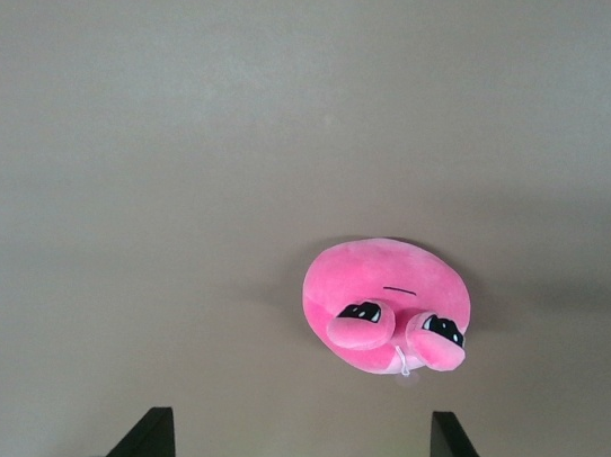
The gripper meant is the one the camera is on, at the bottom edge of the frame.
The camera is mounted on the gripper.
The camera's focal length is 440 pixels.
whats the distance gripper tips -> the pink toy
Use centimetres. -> 27.0
